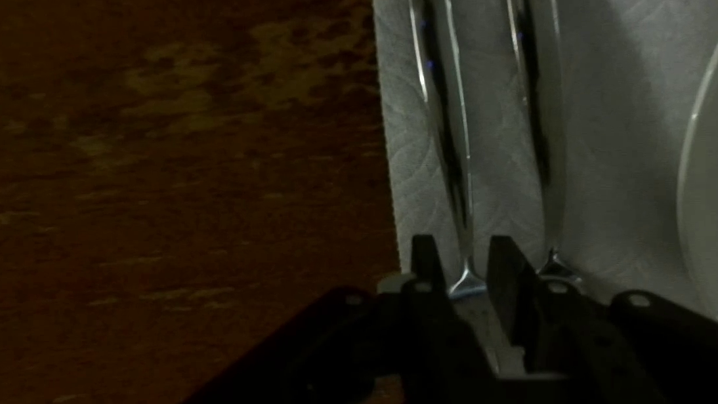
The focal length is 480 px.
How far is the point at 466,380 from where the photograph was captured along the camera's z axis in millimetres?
84

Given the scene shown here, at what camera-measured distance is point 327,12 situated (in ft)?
0.546

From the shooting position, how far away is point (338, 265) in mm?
206

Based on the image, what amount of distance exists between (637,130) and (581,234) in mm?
45

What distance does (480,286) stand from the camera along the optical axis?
0.208 metres

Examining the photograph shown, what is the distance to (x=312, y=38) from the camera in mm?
170

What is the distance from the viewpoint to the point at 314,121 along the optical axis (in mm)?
181

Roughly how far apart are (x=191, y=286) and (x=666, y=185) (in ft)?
0.652

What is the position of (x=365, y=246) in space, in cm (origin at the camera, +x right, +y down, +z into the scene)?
(0.3, 1.9, 20.2)

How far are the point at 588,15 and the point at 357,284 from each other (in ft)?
0.444

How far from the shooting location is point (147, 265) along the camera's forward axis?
0.670 feet

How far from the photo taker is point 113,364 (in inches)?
8.84

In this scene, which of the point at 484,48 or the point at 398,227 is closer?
the point at 484,48

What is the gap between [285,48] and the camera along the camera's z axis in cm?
17.1

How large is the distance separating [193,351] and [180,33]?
0.455 ft

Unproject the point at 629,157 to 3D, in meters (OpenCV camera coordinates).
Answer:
(0.104, -0.017, 0.183)

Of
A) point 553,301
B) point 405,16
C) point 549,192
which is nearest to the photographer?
point 553,301

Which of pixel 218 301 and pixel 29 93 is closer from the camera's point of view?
pixel 29 93

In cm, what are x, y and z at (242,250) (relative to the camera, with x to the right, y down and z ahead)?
(-4.9, 2.1, 20.2)

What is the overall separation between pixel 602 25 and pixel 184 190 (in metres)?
0.164

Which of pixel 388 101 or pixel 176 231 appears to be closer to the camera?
pixel 388 101

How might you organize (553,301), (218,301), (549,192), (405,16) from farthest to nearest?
(218,301), (549,192), (405,16), (553,301)

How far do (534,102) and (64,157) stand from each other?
0.576 feet
